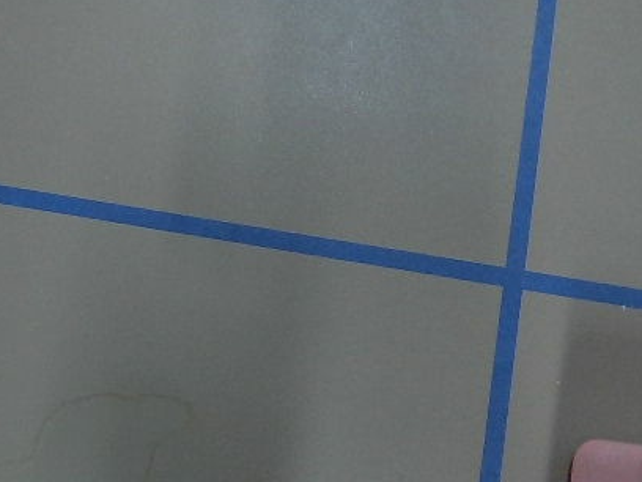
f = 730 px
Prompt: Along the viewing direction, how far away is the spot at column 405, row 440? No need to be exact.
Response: 37 centimetres, roughly.

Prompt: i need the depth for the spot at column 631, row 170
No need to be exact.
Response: Roughly 40 centimetres.

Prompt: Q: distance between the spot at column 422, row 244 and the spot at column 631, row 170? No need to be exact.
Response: Around 12 centimetres, point to point.

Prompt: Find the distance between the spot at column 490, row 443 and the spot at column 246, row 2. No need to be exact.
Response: About 27 centimetres apart.

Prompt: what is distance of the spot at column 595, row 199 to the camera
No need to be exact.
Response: That's 39 centimetres.

